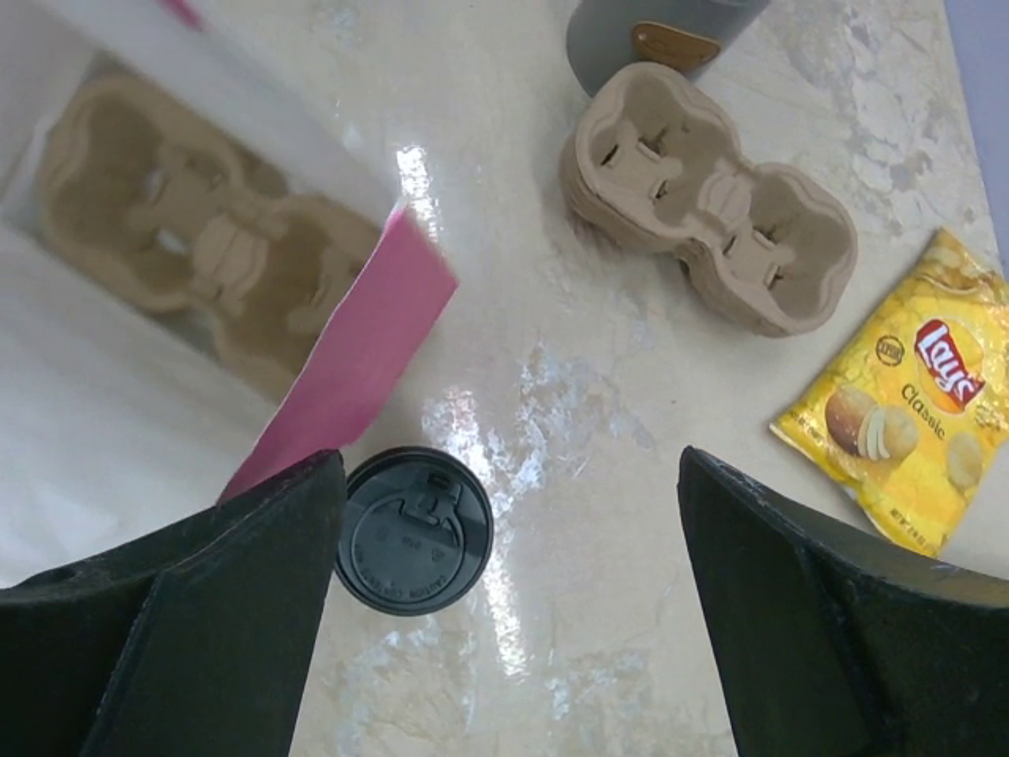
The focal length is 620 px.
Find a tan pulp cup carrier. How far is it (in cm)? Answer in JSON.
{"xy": [656, 172], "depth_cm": 44.0}
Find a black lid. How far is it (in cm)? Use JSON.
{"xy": [418, 524], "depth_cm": 32.6}
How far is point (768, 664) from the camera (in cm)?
9.8
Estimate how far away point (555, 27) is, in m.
0.463
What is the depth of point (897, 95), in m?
0.530
